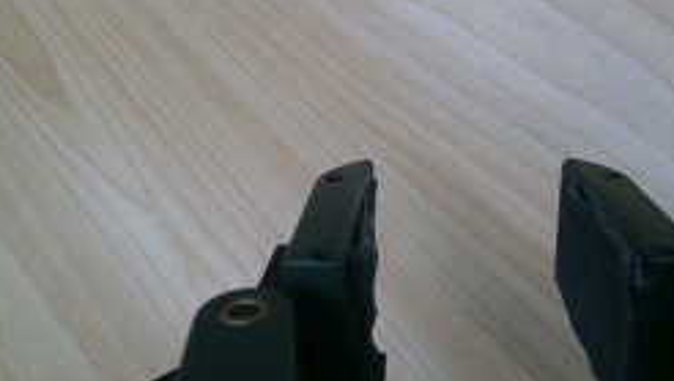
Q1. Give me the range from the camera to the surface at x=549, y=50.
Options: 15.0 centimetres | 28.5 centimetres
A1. 15.0 centimetres

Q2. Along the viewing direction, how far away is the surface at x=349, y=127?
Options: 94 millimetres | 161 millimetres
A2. 161 millimetres

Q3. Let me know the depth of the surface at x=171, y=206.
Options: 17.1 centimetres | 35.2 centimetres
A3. 17.1 centimetres

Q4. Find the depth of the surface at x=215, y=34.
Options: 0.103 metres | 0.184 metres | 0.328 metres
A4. 0.184 metres

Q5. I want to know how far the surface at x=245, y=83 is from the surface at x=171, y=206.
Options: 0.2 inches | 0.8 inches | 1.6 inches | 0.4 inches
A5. 1.6 inches

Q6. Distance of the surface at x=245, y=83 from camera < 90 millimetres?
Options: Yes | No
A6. No

